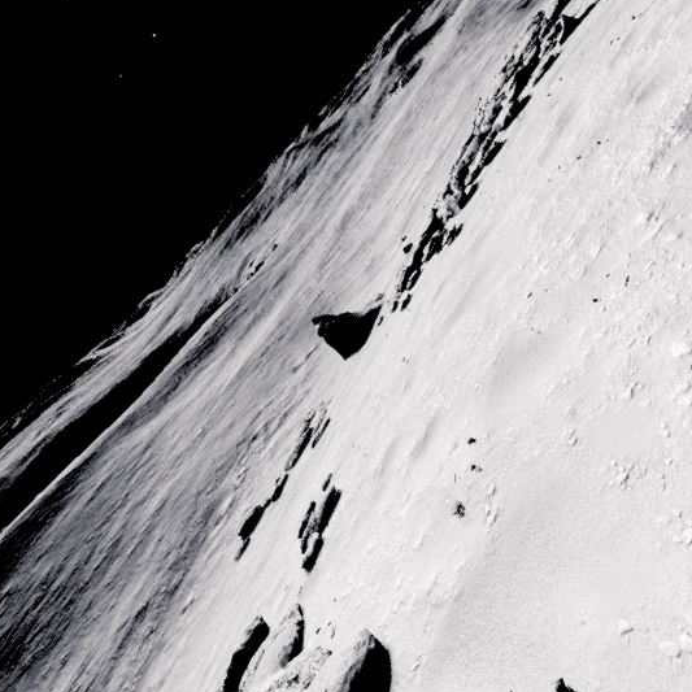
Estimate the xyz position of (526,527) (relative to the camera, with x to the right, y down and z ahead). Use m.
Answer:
(0.94, 0.94, 2.24)

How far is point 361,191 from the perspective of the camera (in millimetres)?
50782

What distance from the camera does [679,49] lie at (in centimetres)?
371

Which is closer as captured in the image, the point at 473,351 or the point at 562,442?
the point at 562,442

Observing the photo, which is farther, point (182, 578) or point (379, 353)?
point (182, 578)

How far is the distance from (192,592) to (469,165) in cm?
1896

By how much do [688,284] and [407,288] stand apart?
32.5ft

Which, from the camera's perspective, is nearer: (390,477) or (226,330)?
(390,477)

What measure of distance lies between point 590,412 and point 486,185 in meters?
8.52

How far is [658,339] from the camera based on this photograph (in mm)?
2077

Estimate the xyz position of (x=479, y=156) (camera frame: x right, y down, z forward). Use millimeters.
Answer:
(3893, -5562, 11884)

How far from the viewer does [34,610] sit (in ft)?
110

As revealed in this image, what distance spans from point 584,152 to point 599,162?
0.70m

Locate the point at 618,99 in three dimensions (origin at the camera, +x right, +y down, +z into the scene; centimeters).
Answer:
(302, -275, 451)

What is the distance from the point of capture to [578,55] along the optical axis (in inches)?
310

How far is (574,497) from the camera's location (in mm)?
2043

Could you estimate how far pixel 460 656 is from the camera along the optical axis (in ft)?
7.16

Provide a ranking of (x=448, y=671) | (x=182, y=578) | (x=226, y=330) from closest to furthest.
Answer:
(x=448, y=671) < (x=182, y=578) < (x=226, y=330)

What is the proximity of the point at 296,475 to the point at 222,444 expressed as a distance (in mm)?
14162

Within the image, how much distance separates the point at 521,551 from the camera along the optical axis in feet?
7.16

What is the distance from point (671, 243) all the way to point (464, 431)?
1.96 meters

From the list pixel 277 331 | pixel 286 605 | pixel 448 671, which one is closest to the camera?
pixel 448 671

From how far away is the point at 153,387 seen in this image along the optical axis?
68.5 metres
